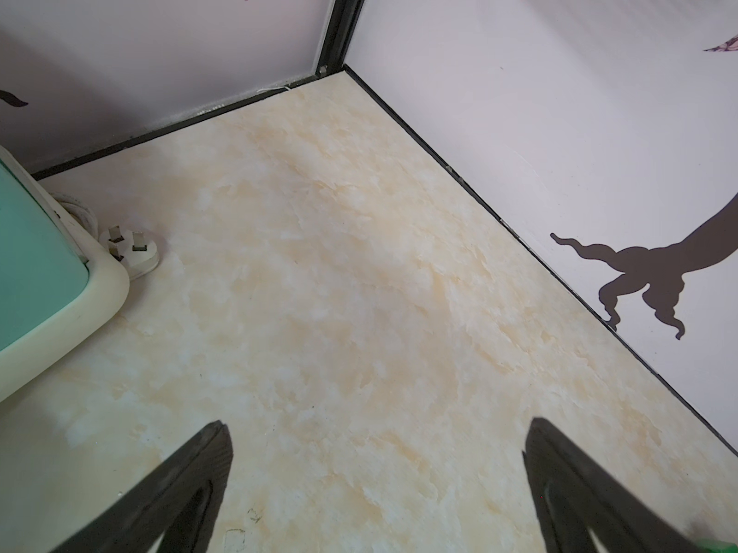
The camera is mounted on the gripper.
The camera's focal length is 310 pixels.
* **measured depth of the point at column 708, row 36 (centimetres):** 30.9
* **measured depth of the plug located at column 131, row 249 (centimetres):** 23.8
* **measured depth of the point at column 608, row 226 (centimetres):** 45.7
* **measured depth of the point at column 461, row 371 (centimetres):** 34.3
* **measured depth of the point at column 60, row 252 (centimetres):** 17.7
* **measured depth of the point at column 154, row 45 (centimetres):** 29.8
